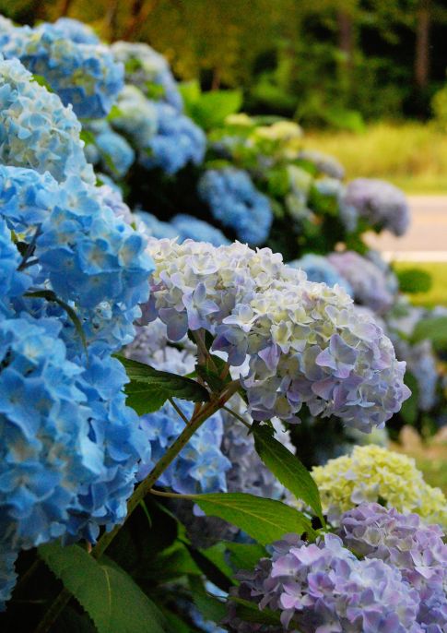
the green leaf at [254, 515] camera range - 100.2 centimeters.
